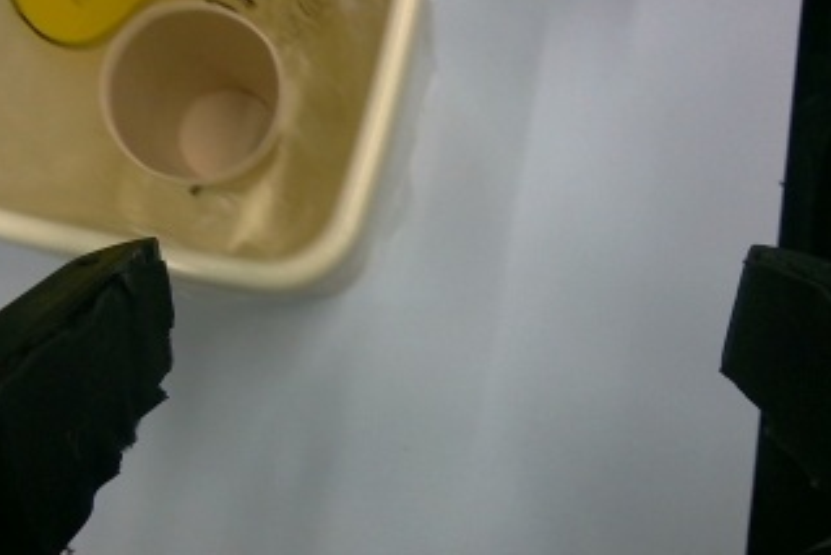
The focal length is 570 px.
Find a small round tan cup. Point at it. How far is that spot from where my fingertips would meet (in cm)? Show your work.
Where the fingertips would meet: at (444, 252), depth ≈ 11.2 cm
Small round tan cup: at (191, 76), depth ≈ 28.3 cm
Ahead = object depth − fingertip depth = 28.3 − 11.2 = 17.1 cm
Right of the fingertips ≈ -11.1 cm
Down from the fingertips ≈ -8.5 cm
Distance = √(ahead² + right² + down²) = √(17.1² + (-11.1)² + (-8.5)²) = 22.1 cm
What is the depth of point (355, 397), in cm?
29.5
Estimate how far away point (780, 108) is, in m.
0.31
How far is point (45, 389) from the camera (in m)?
0.06
